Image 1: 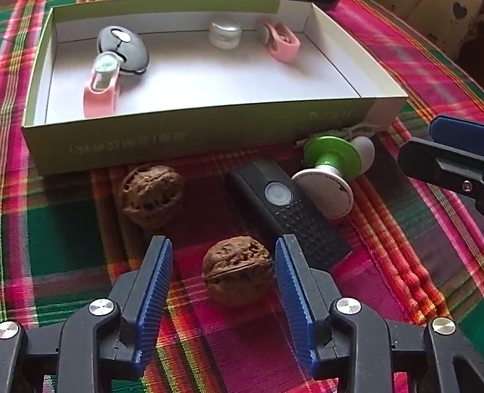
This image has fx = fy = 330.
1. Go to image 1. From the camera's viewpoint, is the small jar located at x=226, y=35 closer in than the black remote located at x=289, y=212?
no
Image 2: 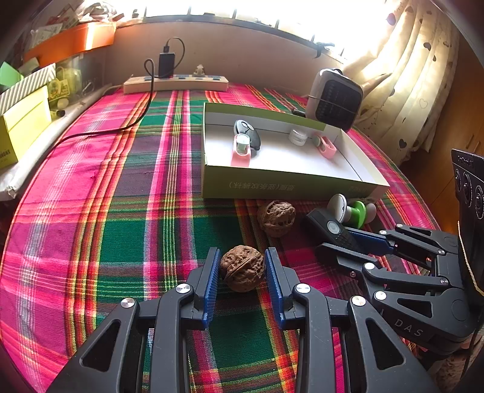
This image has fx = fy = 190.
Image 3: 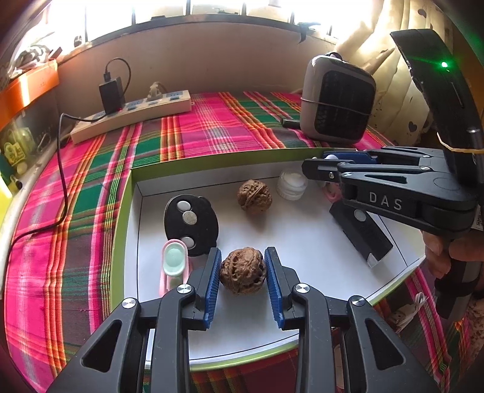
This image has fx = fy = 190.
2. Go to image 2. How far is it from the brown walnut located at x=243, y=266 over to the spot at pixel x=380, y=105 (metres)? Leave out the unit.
0.782
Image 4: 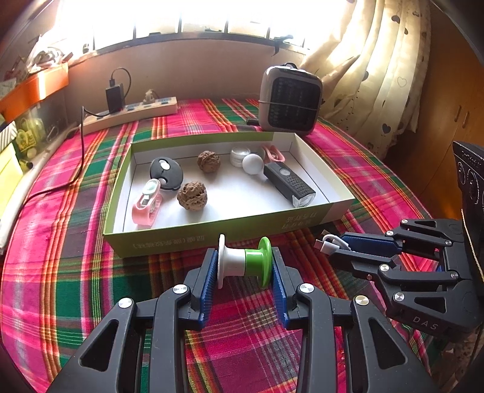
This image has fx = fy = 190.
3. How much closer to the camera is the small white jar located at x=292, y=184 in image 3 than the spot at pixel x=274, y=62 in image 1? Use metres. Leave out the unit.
0.094
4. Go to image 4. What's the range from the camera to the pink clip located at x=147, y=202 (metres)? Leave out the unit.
0.156
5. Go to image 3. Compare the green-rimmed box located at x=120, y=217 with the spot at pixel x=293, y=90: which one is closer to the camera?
green-rimmed box located at x=120, y=217
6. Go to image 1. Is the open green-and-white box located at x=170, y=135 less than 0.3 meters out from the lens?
yes
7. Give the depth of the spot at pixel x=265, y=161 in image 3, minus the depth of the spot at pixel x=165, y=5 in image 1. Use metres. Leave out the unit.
-0.059
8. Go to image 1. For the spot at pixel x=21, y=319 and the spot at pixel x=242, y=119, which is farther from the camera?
spot at pixel x=242, y=119
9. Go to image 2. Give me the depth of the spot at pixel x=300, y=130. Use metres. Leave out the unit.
0.275
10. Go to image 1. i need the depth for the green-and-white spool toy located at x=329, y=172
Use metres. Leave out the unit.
0.148
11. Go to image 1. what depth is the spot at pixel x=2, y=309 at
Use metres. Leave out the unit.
0.109
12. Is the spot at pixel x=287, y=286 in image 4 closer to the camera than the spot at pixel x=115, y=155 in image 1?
yes
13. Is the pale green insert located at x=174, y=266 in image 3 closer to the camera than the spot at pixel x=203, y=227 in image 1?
yes
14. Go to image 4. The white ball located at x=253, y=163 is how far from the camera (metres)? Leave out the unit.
0.223
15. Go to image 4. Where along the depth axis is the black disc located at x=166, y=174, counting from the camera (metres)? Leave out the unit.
0.190
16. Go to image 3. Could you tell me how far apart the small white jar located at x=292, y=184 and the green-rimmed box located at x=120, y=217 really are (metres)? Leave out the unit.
0.138
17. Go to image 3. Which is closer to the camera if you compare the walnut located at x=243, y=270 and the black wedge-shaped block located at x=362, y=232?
walnut
